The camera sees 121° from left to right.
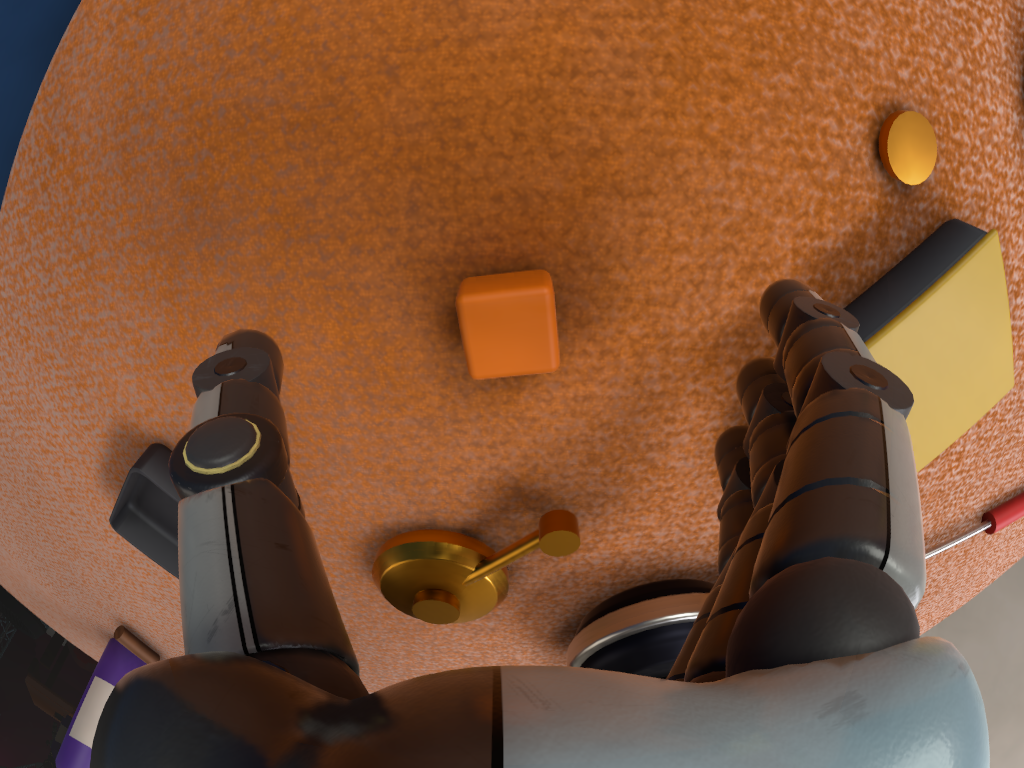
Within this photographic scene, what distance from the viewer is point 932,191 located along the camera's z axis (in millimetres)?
166

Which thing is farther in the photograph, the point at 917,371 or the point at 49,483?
the point at 49,483

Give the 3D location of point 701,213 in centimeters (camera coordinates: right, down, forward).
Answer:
(7.9, -7.1, 18.4)

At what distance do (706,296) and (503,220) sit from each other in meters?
0.096

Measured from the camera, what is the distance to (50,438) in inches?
10.17

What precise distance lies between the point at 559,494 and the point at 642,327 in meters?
0.107

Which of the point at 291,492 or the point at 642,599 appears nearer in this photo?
the point at 291,492

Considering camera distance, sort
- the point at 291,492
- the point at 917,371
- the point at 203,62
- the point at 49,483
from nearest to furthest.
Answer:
1. the point at 291,492
2. the point at 203,62
3. the point at 917,371
4. the point at 49,483

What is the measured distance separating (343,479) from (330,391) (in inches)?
2.36

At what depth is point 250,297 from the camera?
204 mm

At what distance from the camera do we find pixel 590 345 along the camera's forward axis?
217mm

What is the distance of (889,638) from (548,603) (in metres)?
0.319

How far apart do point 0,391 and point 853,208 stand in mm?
586

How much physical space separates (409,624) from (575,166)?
0.340 meters

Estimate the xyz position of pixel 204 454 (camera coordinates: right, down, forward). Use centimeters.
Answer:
(-6.6, 1.5, 8.8)

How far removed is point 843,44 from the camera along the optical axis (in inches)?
5.41

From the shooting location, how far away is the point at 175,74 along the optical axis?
0.146 m

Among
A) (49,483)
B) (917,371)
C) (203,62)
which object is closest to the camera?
(203,62)

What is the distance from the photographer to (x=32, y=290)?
19.5 cm

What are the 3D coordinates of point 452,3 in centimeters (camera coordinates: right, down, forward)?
(-2.2, -14.2, 14.1)

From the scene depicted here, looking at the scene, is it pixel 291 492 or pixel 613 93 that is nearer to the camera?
pixel 291 492

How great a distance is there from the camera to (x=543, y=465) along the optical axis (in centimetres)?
25.4

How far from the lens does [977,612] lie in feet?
3.491
